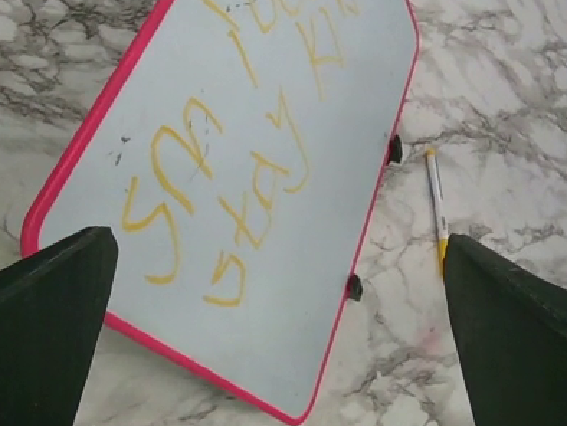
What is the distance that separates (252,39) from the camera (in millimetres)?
347

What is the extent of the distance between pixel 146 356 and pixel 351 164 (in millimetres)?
225

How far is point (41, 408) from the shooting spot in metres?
0.113

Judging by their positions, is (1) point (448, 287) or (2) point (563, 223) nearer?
(1) point (448, 287)

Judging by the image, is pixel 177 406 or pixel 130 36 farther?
pixel 130 36

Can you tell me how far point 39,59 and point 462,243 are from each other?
38.5 centimetres

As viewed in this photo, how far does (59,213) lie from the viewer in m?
0.242

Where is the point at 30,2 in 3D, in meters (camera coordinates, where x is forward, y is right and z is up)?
(0.424, -0.194, 0.162)

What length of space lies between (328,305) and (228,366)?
0.135 meters

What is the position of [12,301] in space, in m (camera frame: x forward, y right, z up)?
(0.100, -0.047, -0.015)

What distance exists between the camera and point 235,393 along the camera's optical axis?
0.362 metres

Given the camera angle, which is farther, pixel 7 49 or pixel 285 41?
pixel 7 49

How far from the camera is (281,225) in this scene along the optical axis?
1.292 feet

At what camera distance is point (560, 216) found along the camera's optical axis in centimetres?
73.1

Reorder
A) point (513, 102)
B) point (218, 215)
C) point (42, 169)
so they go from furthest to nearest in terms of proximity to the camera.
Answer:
point (513, 102) → point (42, 169) → point (218, 215)

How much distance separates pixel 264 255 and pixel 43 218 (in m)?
0.168

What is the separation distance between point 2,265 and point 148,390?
136mm

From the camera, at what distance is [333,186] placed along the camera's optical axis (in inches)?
17.98

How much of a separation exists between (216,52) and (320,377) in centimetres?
27.5

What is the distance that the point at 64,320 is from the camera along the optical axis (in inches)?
4.79

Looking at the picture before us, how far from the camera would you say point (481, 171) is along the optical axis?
0.664m

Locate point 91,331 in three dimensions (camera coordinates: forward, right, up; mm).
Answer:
(138, -46, -28)

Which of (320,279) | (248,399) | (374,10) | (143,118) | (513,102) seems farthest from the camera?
(513,102)
